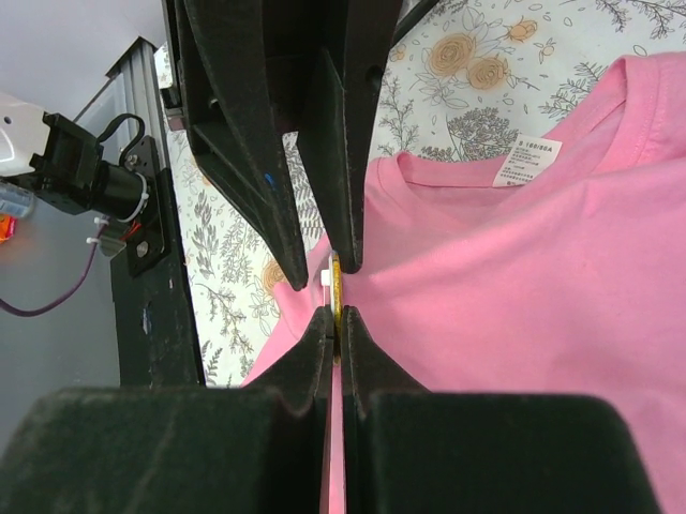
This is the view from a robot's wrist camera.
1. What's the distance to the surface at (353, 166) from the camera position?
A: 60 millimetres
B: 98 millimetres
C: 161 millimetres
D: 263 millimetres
C
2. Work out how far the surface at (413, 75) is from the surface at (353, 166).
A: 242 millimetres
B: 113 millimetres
A
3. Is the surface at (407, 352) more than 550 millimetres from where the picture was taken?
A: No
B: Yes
A
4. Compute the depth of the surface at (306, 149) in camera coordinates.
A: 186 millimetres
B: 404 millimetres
A
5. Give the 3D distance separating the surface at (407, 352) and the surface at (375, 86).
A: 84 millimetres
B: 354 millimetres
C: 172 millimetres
C
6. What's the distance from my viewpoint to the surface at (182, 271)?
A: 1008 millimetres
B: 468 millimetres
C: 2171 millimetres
B
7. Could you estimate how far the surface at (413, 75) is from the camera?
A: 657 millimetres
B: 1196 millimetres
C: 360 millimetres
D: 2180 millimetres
C
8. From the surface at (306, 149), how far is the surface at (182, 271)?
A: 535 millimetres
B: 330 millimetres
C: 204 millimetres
B
